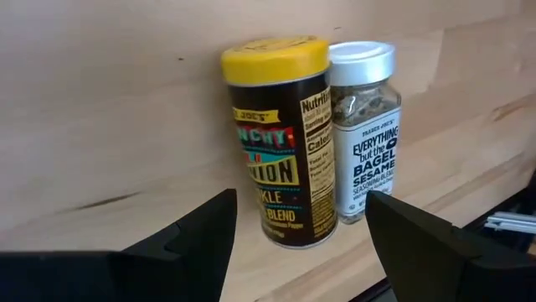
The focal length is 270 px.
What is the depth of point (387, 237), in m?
0.088
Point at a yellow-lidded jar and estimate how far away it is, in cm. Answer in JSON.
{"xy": [280, 143], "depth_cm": 12.5}
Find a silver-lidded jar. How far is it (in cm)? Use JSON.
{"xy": [364, 126], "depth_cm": 14.8}
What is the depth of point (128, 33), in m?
0.118
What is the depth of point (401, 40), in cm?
19.7
